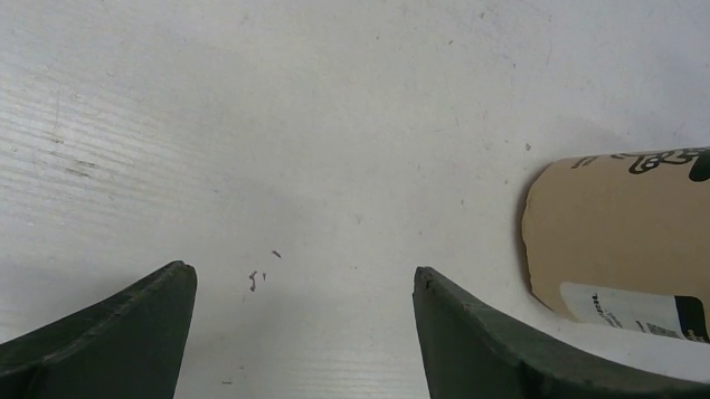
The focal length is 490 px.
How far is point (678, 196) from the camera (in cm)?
22.9
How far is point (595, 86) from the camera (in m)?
0.346
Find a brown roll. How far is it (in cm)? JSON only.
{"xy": [658, 229], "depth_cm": 23.3}
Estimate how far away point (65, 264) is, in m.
0.178
